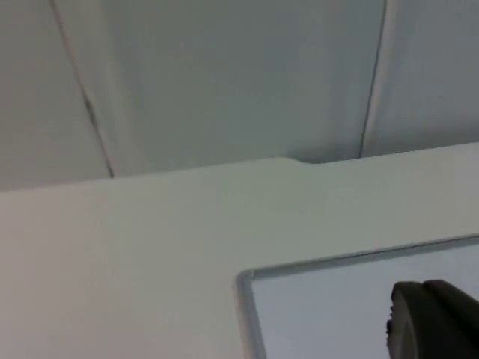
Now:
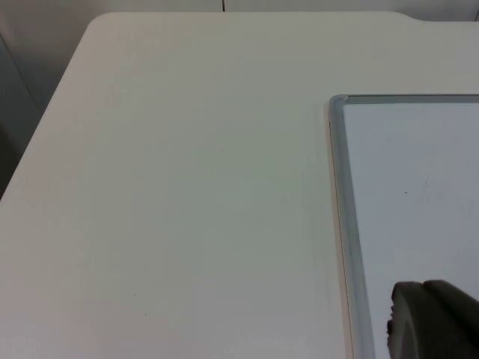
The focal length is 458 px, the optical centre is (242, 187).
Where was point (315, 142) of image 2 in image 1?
[228, 338]
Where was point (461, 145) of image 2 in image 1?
[374, 314]
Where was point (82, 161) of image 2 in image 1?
out of view
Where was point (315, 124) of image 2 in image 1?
[225, 313]
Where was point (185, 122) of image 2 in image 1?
[79, 338]
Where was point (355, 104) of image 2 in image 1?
[263, 279]
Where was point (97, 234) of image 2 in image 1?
out of view
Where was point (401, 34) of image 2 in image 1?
[294, 181]
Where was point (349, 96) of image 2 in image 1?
[255, 272]
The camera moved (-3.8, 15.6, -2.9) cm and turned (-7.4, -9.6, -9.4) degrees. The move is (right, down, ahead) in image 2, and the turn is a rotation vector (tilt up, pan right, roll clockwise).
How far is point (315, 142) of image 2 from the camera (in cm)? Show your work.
Same point in image 1: (228, 338)
Lens distortion: small
With the camera's turn undone = (228, 338) rotated by (7.4, 9.6, 9.4) degrees = (285, 277)
Parallax in y = 277 - 142 = 135 px
Pixels from centre = 277 - 187 = 90 px
Depth = (focal length · move down - pixels from centre · move ahead) / parallax = (458 · 15.6 - 90 · (-2.9)) / 135 = (7144.8 - (-261)) / 135 = 7405.8 / 135 = 54.9 cm
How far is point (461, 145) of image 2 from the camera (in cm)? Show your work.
Same point in image 1: (374, 314)
Lens distortion: small
With the camera's turn undone = (374, 314) rotated by (7.4, 9.6, 9.4) degrees = (437, 285)
Parallax in y = 285 - 145 = 140 px
Pixels from centre = 285 - 187 = 98 px
Depth = (focal length · move down - pixels from centre · move ahead) / parallax = (458 · 15.6 - 98 · (-2.9)) / 140 = (7144.8 - (-284.2)) / 140 = 7429 / 140 = 53.1 cm
